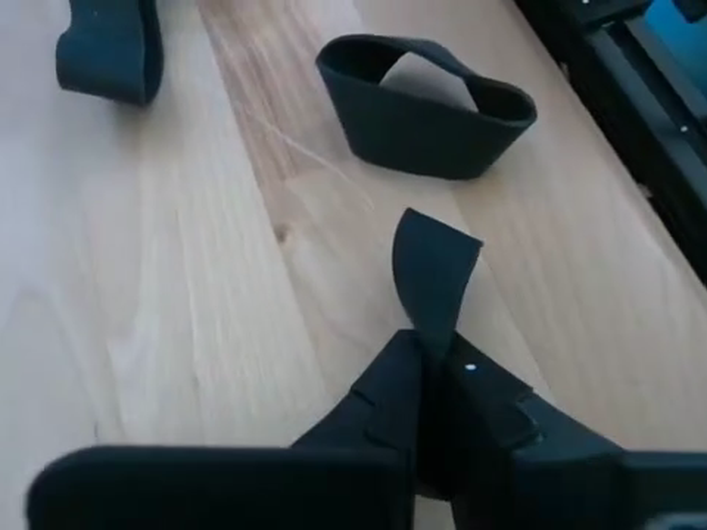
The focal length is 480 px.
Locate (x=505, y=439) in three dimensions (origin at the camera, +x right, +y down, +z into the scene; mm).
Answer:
(20, 22, 60)

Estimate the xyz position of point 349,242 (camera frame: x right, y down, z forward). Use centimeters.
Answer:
(-0.1, -0.6, 12.1)

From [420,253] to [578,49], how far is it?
0.268 feet

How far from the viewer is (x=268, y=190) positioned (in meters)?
0.129

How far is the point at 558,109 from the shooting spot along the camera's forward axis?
0.428 feet

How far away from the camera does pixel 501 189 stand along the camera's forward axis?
0.404 feet

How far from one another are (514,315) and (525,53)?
80 millimetres

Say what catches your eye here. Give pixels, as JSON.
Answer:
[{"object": "thin black rubber band", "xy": [429, 273]}]

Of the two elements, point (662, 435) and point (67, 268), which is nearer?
point (662, 435)

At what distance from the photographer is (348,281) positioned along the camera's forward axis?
11.8 cm

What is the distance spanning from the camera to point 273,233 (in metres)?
0.124

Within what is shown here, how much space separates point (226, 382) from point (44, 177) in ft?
0.263

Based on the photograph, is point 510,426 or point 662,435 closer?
point 510,426

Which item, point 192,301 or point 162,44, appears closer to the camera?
point 192,301

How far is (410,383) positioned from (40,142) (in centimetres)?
13.0

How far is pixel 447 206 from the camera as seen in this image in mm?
123

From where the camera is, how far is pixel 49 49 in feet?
0.503

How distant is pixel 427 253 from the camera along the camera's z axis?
4.29 inches
